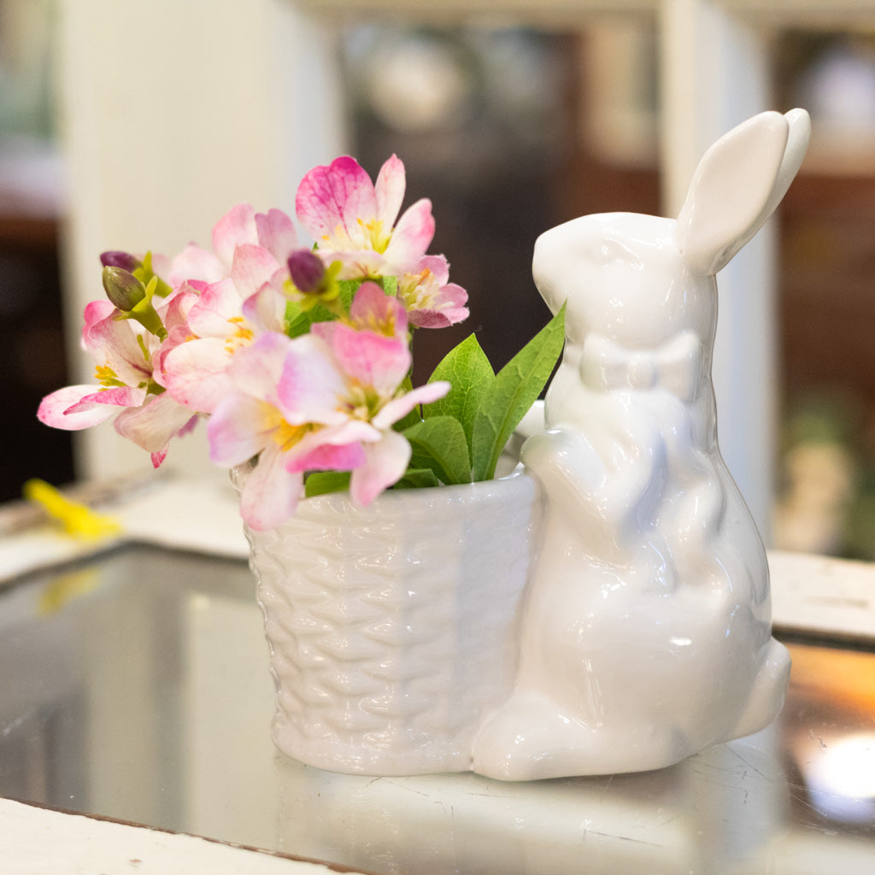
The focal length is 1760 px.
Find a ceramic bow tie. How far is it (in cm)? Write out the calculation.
Position in the image: (644, 366)
Edges: (581, 363), (701, 367)
Size in the image = sqrt((701 - 581)**2 + (367 - 363)**2) = 120 px
Real size ~ 3.5 cm
Depth = focal length * real size / size in the image = 1760 * 3.5 / 120 = 51.3 cm
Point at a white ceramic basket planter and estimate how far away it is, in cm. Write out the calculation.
Position in the image: (394, 624)
Edges: (313, 763), (475, 484)
Size in the image = sqrt((475 - 313)**2 + (763 - 484)**2) = 323 px
Real size ~ 9.4 cm
Depth = focal length * real size / size in the image = 1760 * 9.4 / 323 = 51.2 cm
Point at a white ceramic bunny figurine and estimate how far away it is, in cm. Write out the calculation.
Position in the image: (647, 493)
Edges: (610, 771), (725, 136)
Size in the image = sqrt((725 - 610)**2 + (771 - 136)**2) = 645 px
Real size ~ 18.8 cm
Depth = focal length * real size / size in the image = 1760 * 18.8 / 645 = 51.3 cm
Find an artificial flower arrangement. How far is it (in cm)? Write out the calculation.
Position in the image: (304, 353)
Edges: (85, 339), (554, 361)
Size in the image = sqrt((554 - 85)**2 + (361 - 339)**2) = 470 px
Real size ~ 13.0 cm
Depth = focal length * real size / size in the image = 1760 * 13.0 / 470 = 48.7 cm
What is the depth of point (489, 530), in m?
0.508
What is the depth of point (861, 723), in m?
0.563
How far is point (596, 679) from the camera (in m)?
0.511
